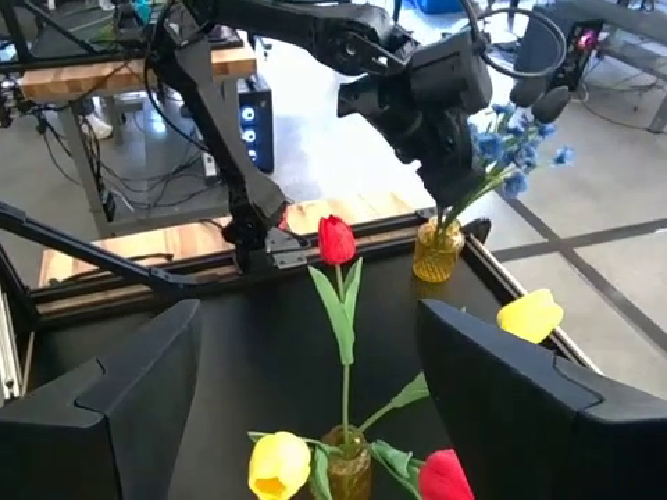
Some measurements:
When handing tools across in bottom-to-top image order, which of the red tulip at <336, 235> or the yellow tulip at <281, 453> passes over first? the yellow tulip
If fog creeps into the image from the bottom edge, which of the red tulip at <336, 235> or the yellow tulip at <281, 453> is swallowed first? the yellow tulip
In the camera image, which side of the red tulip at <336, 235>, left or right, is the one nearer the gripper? left
